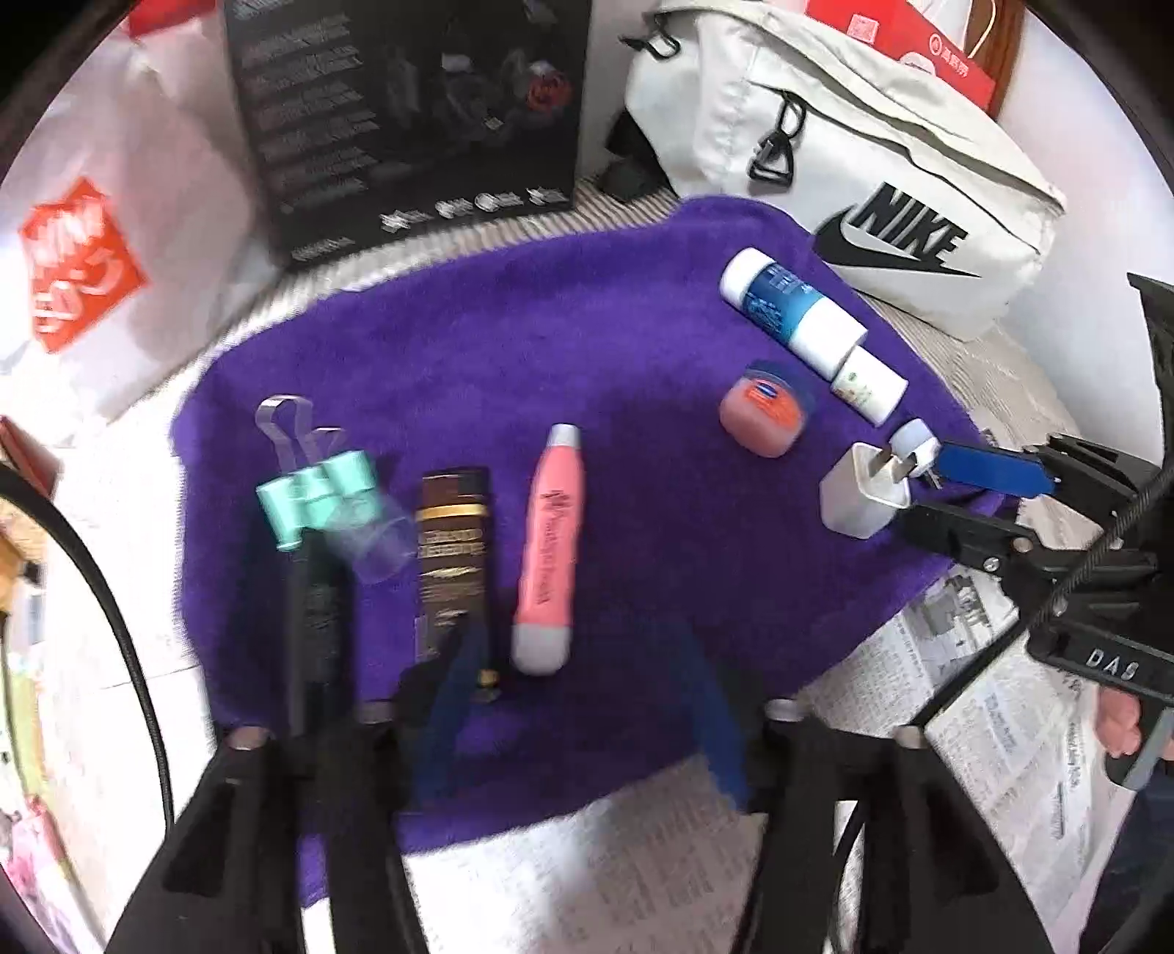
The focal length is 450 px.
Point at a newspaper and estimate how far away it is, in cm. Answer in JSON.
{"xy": [650, 869], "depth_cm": 10.9}
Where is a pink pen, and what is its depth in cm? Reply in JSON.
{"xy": [556, 492], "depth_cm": 14.9}
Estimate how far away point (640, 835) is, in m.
0.115
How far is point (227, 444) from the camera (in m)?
0.141
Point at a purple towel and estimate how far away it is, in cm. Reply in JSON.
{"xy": [609, 332], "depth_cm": 20.3}
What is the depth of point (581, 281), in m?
0.204
